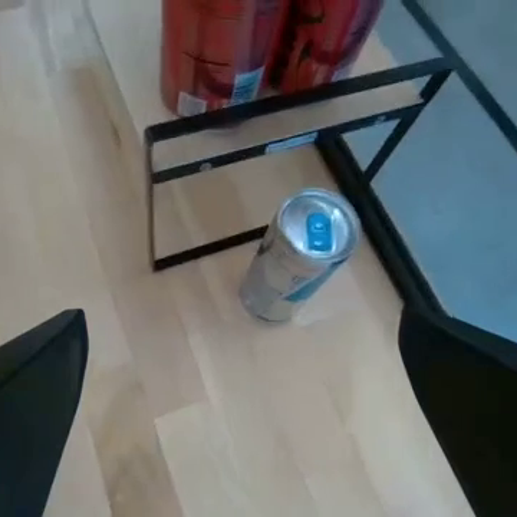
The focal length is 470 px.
With respect to the fingers, the silver can at pixel (300, 256) is located on the right.
In the pointing direction, the distance still to close between the jaws and the silver can at pixel (300, 256) is 17.4 cm.
